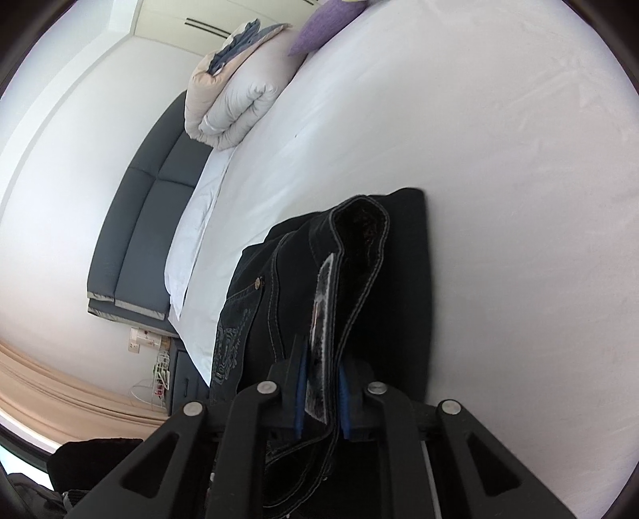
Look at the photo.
How far does the camera sit from the surface at x=516, y=288, in cm? Just the number.

8.3

At which pixel can you see the dark headboard, and how far away, in cm?

x=140, y=240, 146.7 centimetres

Give the pixel coordinates of a bed.

x=499, y=160

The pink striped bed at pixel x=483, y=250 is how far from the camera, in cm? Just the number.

Can't see any pink striped bed.

